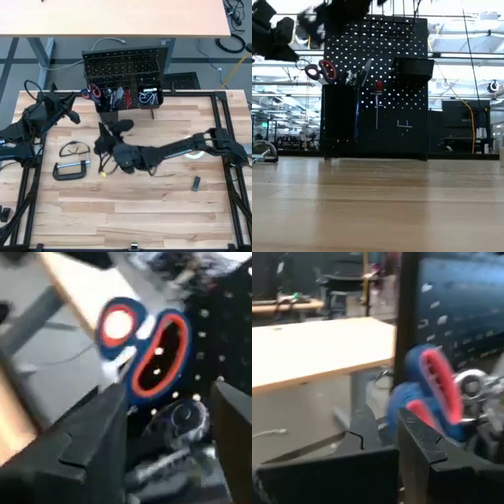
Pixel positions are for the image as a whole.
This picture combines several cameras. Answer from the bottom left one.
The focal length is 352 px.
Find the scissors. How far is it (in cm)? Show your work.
Location: (143, 349)
Edge pixels: (95, 343), (184, 366)
Span in pixels = sqrt((184 - 95)^2 + (366 - 343)^2) = 92 px
Actual span: about 7.8 cm
Distance = focal length * actual span / span in pixels = 352 * 7.8 / 92 = 29.8 cm
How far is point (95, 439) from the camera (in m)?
0.07
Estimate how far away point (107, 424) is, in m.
0.08
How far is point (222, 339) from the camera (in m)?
0.29
